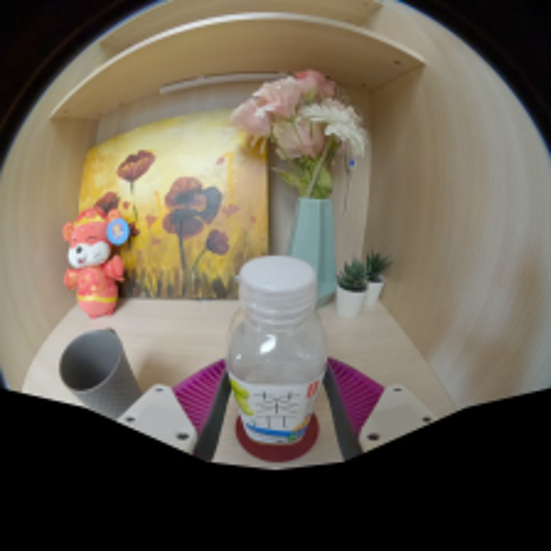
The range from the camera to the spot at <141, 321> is 35 centimetres.
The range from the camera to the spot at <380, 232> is 42 centimetres.
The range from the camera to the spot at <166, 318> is 36 centimetres.
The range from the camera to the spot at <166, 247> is 39 centimetres.
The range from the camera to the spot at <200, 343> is 31 centimetres.
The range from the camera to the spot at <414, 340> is 30 centimetres.
